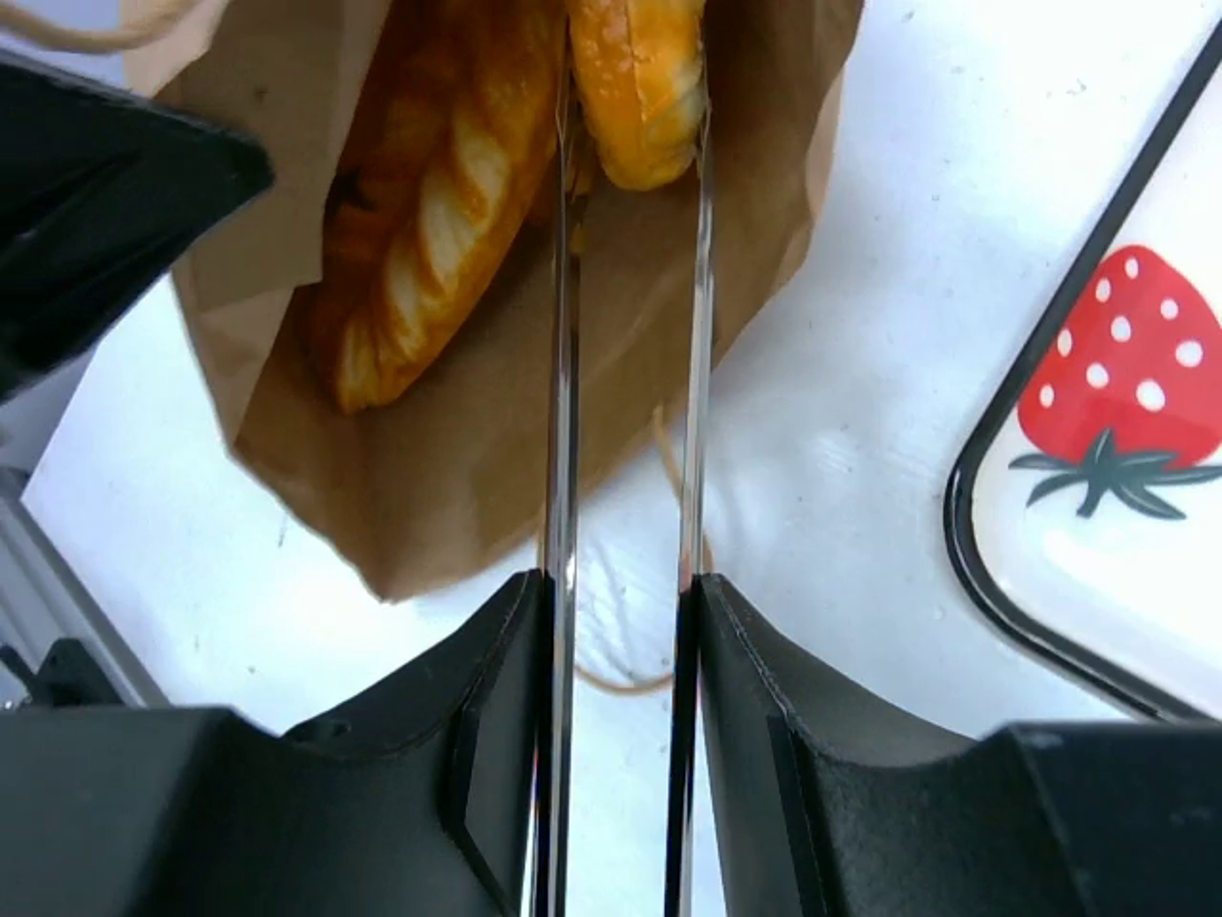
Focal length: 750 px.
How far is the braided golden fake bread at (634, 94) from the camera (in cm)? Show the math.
Actual size ~ 3.0 cm
Edge pixels: (581, 96), (703, 93)
Size in pixels = sqrt((703 - 581)**2 + (96 - 93)**2) = 122 px
Distance from the camera = focal length * actual size / size in pixels = 750 * 3.0 / 122 = 18.4 cm
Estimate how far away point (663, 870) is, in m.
0.273
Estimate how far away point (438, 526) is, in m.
0.328
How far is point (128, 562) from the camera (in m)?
0.465
